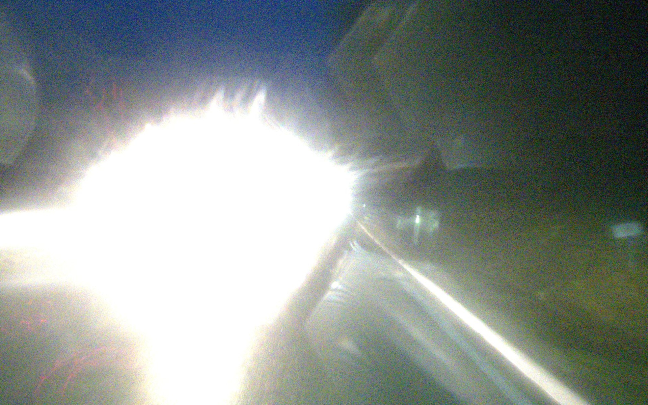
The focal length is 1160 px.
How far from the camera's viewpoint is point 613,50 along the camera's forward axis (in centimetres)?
2199

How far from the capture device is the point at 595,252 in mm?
14943

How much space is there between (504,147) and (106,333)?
91.4 feet

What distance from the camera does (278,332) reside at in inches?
463

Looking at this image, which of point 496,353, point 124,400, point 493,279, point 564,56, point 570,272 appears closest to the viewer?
point 124,400

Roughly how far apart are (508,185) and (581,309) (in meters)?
19.8

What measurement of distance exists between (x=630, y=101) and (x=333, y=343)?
12.2m

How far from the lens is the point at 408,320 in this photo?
12.8 meters

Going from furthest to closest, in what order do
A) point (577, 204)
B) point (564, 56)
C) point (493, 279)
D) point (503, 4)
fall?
point (503, 4), point (564, 56), point (577, 204), point (493, 279)

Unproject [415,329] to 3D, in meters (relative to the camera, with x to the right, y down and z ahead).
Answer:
(0.98, 1.37, 12.11)

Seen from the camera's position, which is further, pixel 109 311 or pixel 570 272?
pixel 570 272

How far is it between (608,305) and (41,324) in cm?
600

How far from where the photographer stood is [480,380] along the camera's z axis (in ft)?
29.4

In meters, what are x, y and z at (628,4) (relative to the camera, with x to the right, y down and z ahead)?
(5.69, -3.57, 21.44)

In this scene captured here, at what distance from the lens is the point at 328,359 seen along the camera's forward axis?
991 cm

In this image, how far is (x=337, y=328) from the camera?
11988 mm

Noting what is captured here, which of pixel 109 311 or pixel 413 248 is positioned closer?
pixel 109 311

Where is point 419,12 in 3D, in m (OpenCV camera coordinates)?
(3.29, -6.19, 38.81)

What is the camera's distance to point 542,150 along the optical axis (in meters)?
32.2

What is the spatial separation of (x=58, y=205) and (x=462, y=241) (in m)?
11.7

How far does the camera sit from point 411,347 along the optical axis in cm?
1072

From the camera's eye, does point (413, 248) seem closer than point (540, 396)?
No

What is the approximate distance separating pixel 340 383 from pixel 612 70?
49.0 ft
